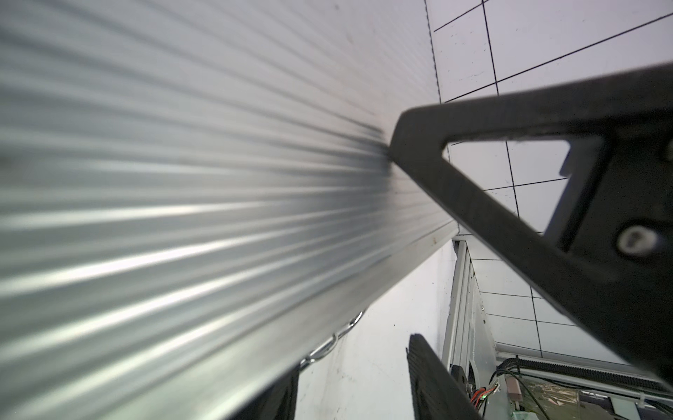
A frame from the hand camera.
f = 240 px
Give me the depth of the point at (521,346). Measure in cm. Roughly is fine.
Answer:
I'd estimate 49cm.
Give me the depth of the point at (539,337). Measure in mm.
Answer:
Roughly 461mm.
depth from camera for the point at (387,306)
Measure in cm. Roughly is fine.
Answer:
19cm, roughly.
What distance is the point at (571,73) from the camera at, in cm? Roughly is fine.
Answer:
Around 26cm.
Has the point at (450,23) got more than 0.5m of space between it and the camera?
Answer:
No
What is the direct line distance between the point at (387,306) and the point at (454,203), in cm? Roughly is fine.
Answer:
Straight line: 14cm.
